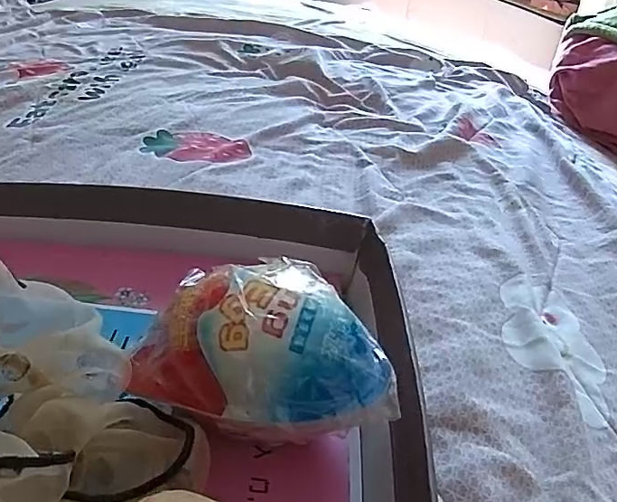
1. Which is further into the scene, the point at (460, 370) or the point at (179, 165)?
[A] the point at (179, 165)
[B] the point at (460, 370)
[A] the point at (179, 165)
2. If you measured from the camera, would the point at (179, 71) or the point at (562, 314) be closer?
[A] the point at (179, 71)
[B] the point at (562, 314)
[B] the point at (562, 314)
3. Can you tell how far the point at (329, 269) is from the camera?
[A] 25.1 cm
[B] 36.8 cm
[A] 25.1 cm
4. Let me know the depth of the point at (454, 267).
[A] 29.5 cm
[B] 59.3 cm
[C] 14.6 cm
[A] 29.5 cm
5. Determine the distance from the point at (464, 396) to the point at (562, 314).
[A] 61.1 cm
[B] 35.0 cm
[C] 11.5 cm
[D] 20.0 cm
[C] 11.5 cm
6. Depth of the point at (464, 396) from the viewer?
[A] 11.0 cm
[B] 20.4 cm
[B] 20.4 cm
